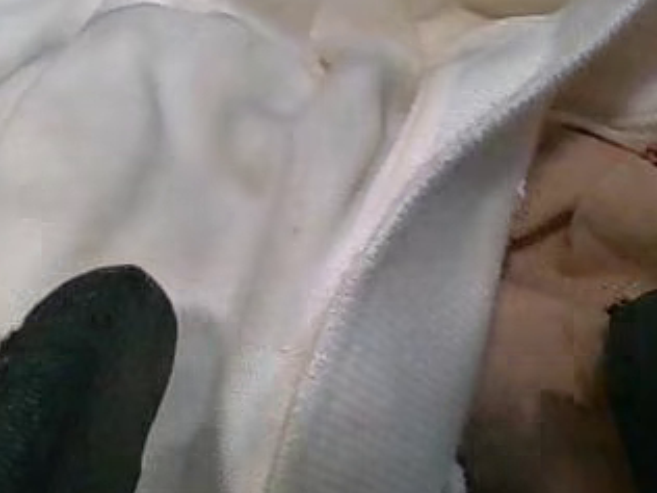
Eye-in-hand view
Tell me how far into the scene point (562, 383) sits, measured from the camera.
a: 10.4 cm
b: 5.7 cm

a: 10.4 cm

Of point (581, 44) and point (167, 329), which is a longer way from the camera?
a: point (167, 329)
b: point (581, 44)

b: point (581, 44)

Point (562, 383) and point (531, 473): distance in cm?

1.2 cm

What distance separates point (11, 475) from the camera?
a: 15.0 cm
b: 6.1 cm
c: 9.6 cm
d: 3.9 cm

b: 6.1 cm

Tell me the distance from the camera to point (531, 473).
a: 9.9 cm
b: 3.0 cm
c: 5.5 cm

a: 9.9 cm

